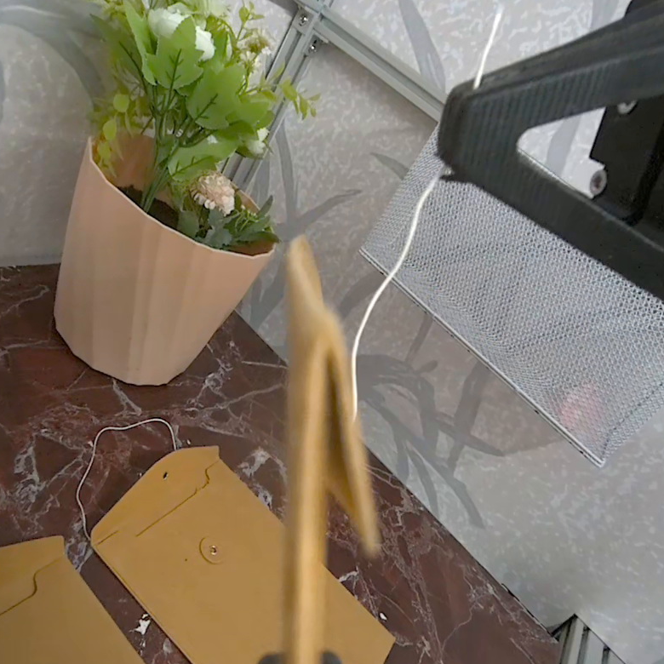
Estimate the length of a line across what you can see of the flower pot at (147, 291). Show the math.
Physical span ≈ 16.3 cm
Edges: (65, 240), (218, 327)
Apparent span = √((218 - 65)² + (327 - 240)²) = 176 px
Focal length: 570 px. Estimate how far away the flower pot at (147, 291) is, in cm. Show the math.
Distance from the camera = focal length × physical span / apparent span = 570 × 16.3 / 176 = 52.8 cm
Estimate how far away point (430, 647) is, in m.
0.560
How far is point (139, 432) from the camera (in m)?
0.562
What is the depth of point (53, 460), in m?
0.486
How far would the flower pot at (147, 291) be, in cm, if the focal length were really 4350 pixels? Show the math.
Distance from the camera = focal length × physical span / apparent span = 4350 × 16.3 / 176 = 402.9 cm
